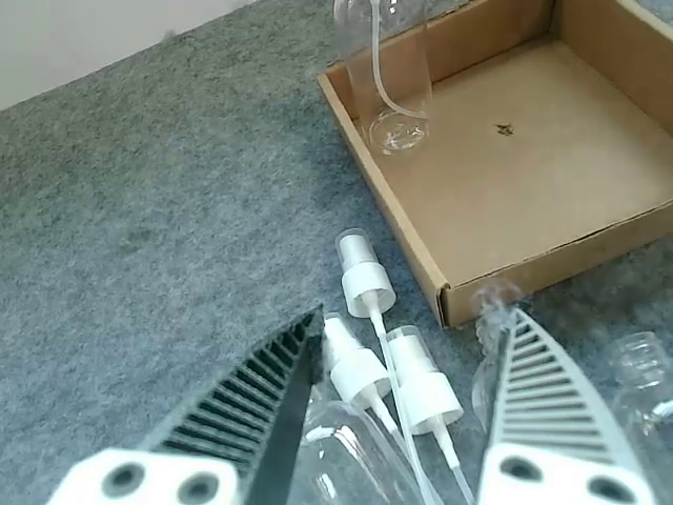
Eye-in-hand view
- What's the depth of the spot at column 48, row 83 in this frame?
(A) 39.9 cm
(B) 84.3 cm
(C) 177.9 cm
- (A)
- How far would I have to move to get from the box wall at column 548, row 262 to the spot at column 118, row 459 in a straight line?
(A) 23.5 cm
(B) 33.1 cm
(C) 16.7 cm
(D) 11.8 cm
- (C)
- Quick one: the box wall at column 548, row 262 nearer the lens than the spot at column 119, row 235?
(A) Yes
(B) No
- (A)
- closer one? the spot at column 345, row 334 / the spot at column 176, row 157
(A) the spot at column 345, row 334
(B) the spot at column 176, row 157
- (A)
